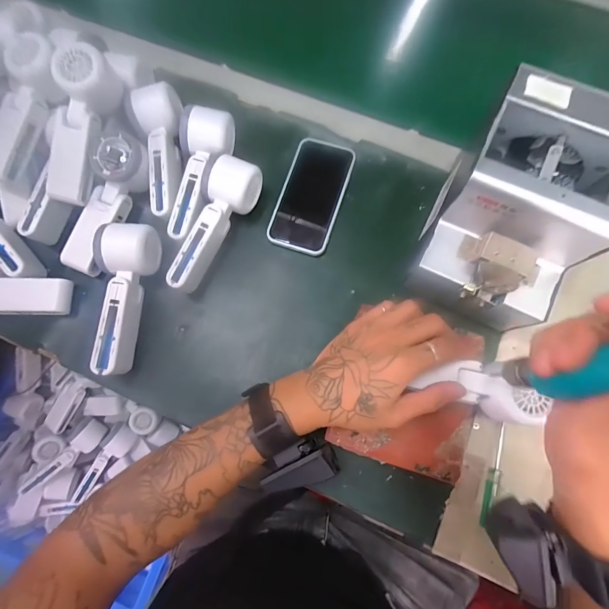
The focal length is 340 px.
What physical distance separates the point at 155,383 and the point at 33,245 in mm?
221

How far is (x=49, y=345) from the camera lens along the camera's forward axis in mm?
383

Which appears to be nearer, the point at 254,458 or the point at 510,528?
the point at 510,528

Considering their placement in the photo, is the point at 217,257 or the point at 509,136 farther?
the point at 217,257

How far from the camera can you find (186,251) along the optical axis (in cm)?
37.0

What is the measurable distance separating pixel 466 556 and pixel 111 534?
1.067 ft

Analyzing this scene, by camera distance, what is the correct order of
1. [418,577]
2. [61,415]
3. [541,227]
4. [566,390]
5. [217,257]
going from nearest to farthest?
[566,390] < [541,227] < [217,257] < [418,577] < [61,415]

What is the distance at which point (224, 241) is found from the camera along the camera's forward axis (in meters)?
0.402

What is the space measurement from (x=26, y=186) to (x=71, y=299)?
0.129 m

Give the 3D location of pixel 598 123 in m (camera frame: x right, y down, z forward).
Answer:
(0.236, -0.145, 0.273)

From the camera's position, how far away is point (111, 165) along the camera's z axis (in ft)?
1.238

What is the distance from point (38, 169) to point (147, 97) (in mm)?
145

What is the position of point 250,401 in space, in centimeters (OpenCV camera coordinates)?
(-4.9, 8.9, 31.2)

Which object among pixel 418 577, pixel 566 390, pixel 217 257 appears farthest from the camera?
pixel 418 577

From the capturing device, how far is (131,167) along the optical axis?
37.6 centimetres

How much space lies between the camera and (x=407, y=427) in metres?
0.327

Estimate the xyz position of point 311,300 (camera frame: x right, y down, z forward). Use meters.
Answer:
(0.009, -0.004, 0.400)

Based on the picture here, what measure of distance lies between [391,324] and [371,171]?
0.214 metres

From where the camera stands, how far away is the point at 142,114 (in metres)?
0.397

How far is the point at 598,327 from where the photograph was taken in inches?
7.00

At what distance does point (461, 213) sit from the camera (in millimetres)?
319

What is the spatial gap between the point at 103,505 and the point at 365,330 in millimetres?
269

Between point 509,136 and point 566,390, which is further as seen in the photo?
point 509,136
